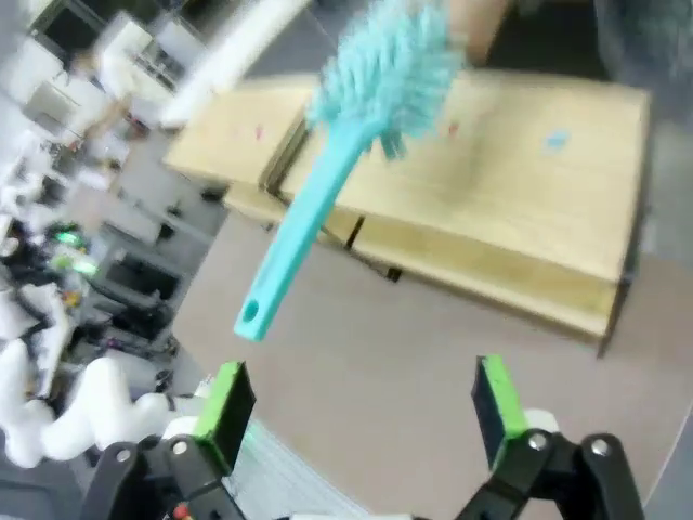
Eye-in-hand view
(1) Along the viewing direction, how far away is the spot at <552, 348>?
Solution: 0.542 metres
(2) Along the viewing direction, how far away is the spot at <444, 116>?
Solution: 0.384 metres
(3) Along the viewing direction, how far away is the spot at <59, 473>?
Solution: 2.612 metres
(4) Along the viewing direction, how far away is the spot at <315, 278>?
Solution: 0.853 metres
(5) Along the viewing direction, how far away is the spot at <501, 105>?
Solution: 0.351 metres
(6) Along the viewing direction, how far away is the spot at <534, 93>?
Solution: 0.335 metres
